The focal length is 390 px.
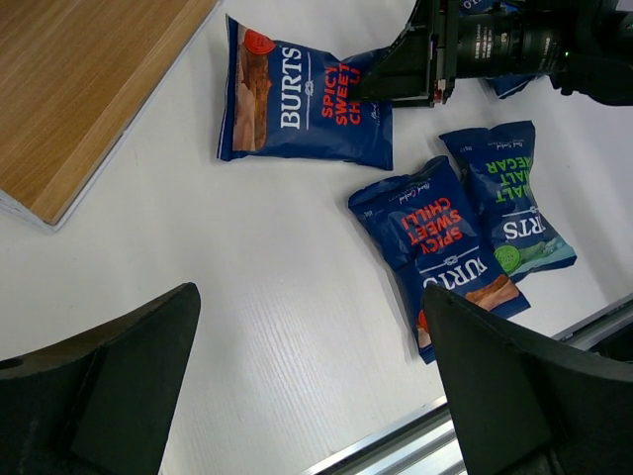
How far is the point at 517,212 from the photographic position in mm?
417

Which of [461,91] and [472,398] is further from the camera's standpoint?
[461,91]

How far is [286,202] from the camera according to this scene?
390mm

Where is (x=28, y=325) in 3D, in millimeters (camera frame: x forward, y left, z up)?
(303, 230, -67)

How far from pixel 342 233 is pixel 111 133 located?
0.236 m

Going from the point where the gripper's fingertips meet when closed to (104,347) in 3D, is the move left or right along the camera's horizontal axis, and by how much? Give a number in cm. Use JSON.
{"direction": "left", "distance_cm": 4.4}

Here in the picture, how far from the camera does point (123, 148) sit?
1.167ft

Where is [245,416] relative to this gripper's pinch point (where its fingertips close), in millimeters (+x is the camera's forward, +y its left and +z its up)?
(185, 61, -133)

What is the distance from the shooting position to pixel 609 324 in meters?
0.478

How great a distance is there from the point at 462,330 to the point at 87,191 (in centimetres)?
34.2

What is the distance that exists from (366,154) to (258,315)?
20.1cm

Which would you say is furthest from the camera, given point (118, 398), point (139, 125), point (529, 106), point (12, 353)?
point (529, 106)

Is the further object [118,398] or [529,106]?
[529,106]

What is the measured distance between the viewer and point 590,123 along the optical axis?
560 millimetres

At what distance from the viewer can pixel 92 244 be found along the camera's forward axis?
1.079ft

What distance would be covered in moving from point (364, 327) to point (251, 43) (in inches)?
11.67

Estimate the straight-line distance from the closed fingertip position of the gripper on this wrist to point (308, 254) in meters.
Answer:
0.235

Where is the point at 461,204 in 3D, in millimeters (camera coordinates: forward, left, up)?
(398, -148, 38)

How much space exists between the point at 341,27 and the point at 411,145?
0.552ft

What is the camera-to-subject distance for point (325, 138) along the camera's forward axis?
390mm

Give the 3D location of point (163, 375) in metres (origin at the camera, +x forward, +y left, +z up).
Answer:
(0.112, 0.045, -0.039)

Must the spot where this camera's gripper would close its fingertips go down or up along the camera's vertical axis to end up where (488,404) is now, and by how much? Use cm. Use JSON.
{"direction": "down", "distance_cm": 2.1}

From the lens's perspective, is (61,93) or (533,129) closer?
(61,93)

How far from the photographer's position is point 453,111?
0.484 metres

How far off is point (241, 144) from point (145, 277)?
0.149 meters

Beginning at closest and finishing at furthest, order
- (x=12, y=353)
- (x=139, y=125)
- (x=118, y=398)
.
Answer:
1. (x=118, y=398)
2. (x=12, y=353)
3. (x=139, y=125)

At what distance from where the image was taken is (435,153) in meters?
0.460
